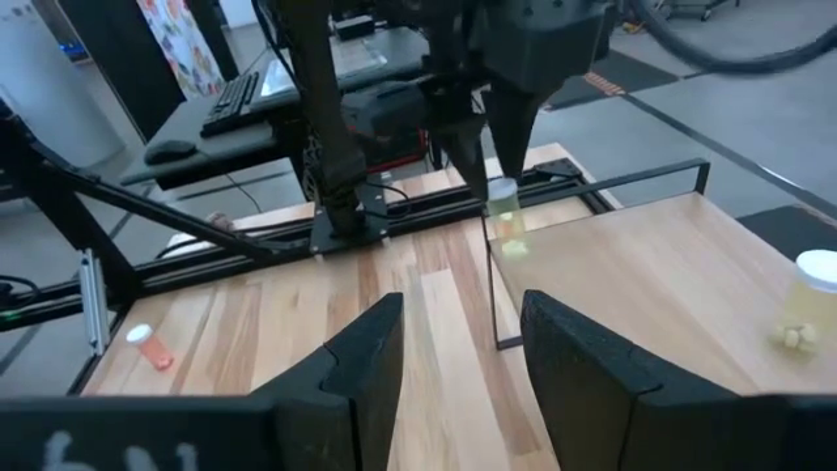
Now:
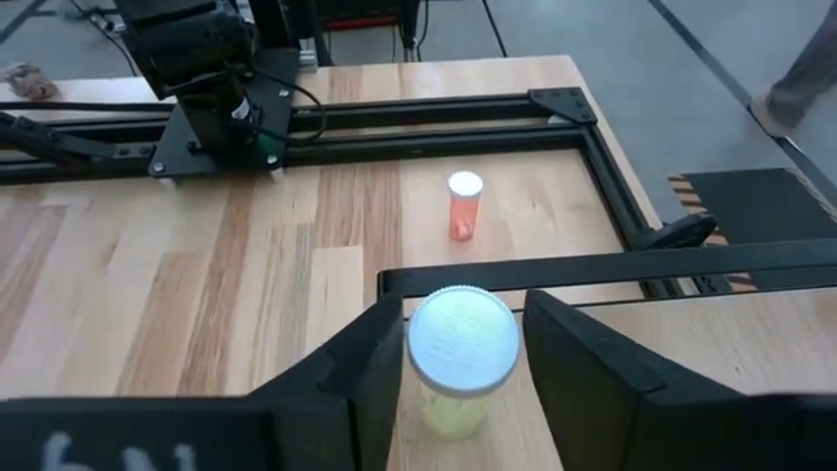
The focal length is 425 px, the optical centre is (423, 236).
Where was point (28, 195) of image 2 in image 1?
[237, 281]
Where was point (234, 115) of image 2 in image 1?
[357, 209]
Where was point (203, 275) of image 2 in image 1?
[356, 300]
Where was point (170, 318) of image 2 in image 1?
[344, 324]
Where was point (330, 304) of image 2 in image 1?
[439, 304]
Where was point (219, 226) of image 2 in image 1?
[358, 275]
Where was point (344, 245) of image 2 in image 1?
[439, 270]
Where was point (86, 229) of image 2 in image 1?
[277, 291]
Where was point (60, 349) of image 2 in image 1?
[285, 350]
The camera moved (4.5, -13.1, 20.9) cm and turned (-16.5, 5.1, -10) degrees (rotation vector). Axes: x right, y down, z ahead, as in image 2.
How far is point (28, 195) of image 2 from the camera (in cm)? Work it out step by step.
In image 1: (237, 281)
Lens distortion: small
Corrected for the turn = (237, 281) rotated by (16.5, -5.1, 10) degrees = (191, 118)
Shift in x = 191 − 28 = 163 px
Pixels from centre = 191 − 423 = -232 px
Depth = (focal length × move right − pixels from centre × move ahead) ÷ shift = (425 × 4.5 − (-232) × 20.9) ÷ 163 = (1912.5 − (-4848.8)) ÷ 163 = 6761.3 ÷ 163 = 41.5 cm
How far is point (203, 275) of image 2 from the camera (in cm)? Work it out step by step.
In image 1: (356, 300)
Lens distortion: small
Corrected for the turn = (356, 300) rotated by (16.5, -5.1, 10) degrees = (317, 161)
Shift in x = 317 − 203 = 114 px
Pixels from centre = 317 − 423 = -106 px
Depth = (focal length × move right − pixels from centre × move ahead) ÷ shift = (425 × 4.5 − (-106) × 20.9) ÷ 114 = (1912.5 − (-2215.4)) ÷ 114 = 4127.9 ÷ 114 = 36.2 cm
